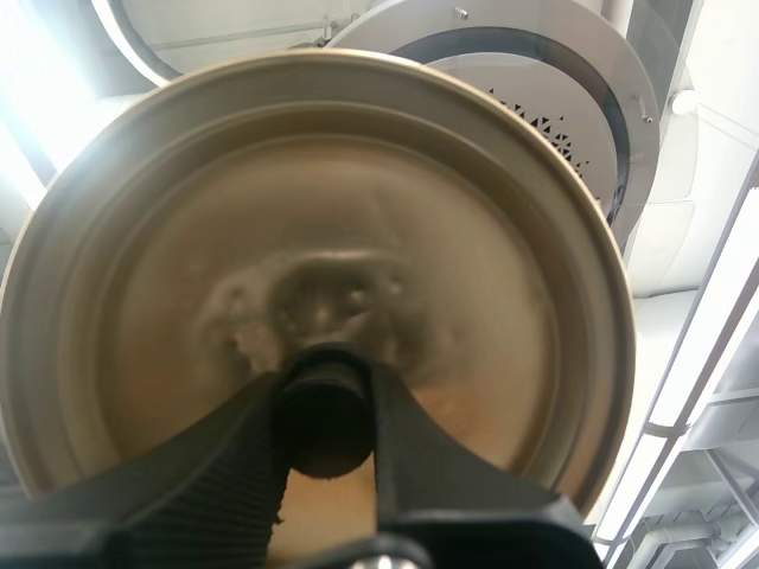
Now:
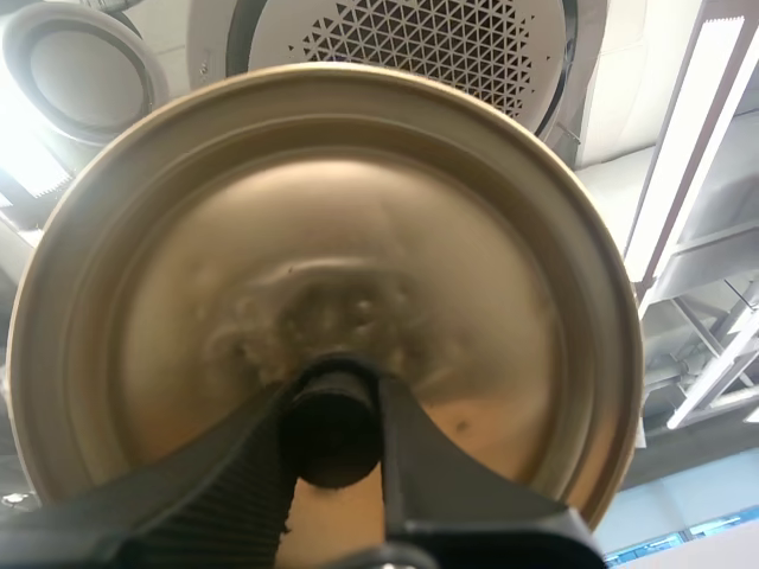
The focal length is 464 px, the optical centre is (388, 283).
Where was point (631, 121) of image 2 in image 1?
[675, 262]
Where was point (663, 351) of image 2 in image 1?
[693, 506]
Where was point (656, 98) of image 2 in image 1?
[701, 245]
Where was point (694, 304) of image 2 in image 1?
[730, 459]
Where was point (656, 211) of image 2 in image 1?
[694, 356]
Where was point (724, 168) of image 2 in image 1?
out of view
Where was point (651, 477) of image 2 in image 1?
out of view
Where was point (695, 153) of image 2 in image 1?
[739, 306]
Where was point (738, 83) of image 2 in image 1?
out of view
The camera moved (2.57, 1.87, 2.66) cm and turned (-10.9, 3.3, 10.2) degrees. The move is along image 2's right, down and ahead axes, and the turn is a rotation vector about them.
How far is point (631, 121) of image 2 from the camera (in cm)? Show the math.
Match in image 1: (675, 262)
Lens distortion: small
Without the rotation = (675, 262) rotated by (10.9, -3.3, -10.2) degrees = (633, 125)
Disparity in y = 125 - 121 = 4 px, too small to triangulate
Depth ≈ 208.5 cm
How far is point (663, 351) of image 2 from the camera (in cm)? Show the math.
Match in image 1: (693, 506)
Lens distortion: small
Without the rotation = (693, 506) rotated by (10.9, -3.3, -10.2) degrees = (664, 351)
Disparity in x = 664 - 663 = 1 px, too small to triangulate
Depth ≈ 359.2 cm
